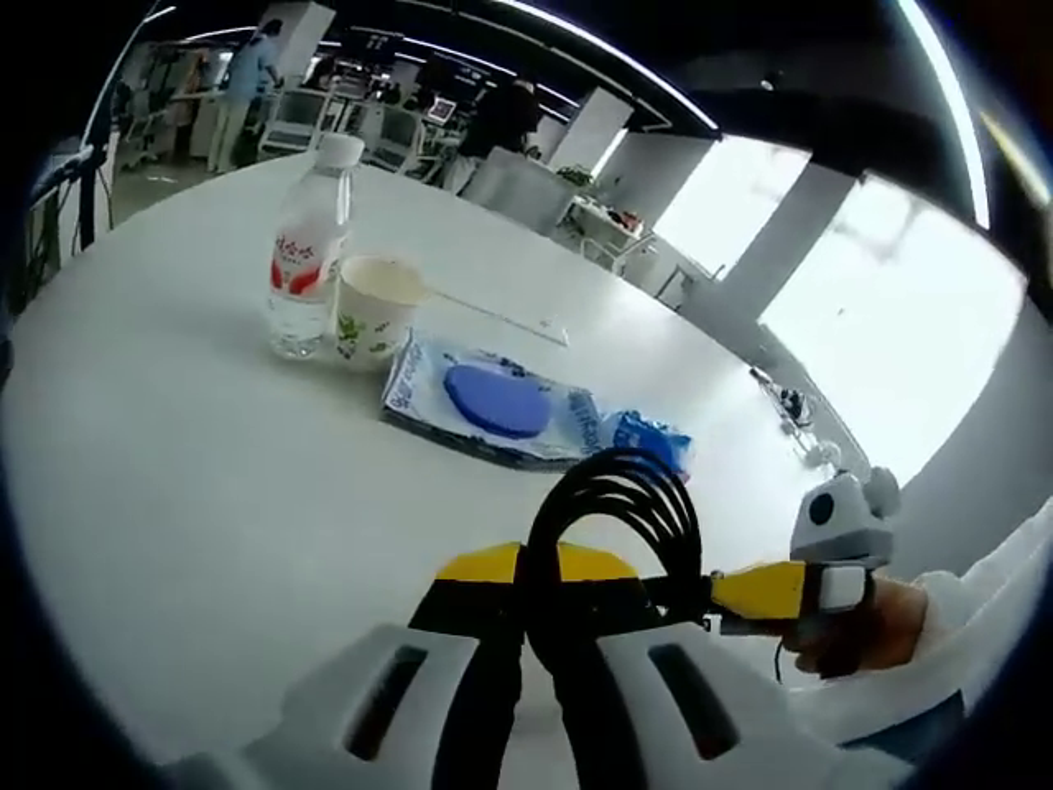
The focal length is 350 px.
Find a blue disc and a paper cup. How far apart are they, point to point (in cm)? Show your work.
Blue disc: at (487, 400), depth ≈ 31.0 cm
Paper cup: at (375, 310), depth ≈ 22.0 cm
Gap across the image ≈ 9.4 cm
Depth gap = 31.0 - 22.0 = 9.0 cm
Distance = √(gap across the image² + depth gap²) = √(9.4² + 9.0²) = 13.0 cm
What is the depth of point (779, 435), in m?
0.853
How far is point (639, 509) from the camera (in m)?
0.130
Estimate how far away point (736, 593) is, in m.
0.105
